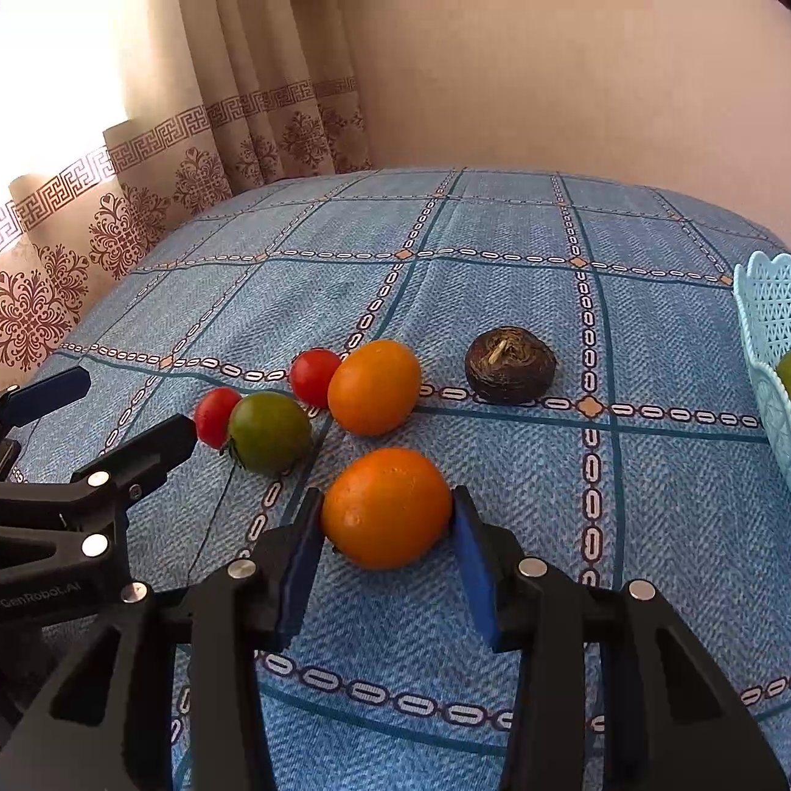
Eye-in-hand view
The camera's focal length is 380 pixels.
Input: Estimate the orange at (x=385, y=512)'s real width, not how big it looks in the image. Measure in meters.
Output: roughly 0.038 meters
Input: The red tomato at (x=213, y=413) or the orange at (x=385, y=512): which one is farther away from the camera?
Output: the red tomato
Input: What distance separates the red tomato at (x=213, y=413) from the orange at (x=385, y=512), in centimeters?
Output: roughly 9.7 centimeters
